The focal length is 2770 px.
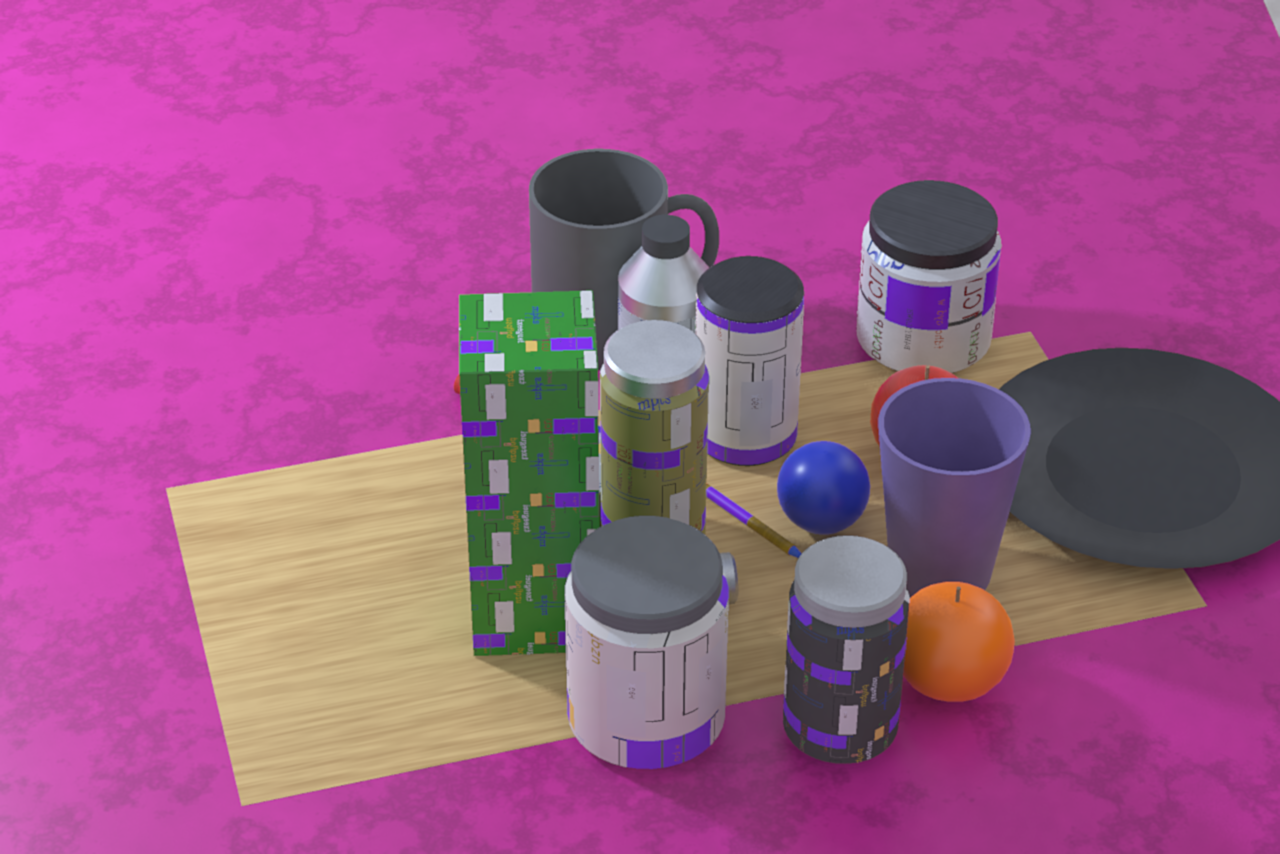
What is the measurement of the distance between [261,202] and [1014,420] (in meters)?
0.62

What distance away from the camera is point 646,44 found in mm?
2128

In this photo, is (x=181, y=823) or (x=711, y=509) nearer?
(x=181, y=823)

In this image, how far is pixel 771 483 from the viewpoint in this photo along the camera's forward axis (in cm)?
173.5

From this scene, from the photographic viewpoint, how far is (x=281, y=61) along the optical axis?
2.11m

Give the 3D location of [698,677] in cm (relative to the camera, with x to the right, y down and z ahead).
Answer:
(3.2, 13.6, 150.8)

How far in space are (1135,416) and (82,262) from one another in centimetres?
72.3

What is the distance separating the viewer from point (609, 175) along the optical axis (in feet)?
5.99

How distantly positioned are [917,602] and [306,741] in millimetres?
354

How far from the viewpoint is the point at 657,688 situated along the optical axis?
4.922 ft

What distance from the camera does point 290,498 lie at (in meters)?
1.72

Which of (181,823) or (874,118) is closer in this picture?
(181,823)

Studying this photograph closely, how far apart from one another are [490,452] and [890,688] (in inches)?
10.03

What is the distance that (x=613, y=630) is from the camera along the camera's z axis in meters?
1.48

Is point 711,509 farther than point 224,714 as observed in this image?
Yes

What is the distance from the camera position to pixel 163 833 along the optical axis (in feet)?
4.96

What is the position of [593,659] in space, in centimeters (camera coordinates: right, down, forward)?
(-2.5, 12.6, 150.1)
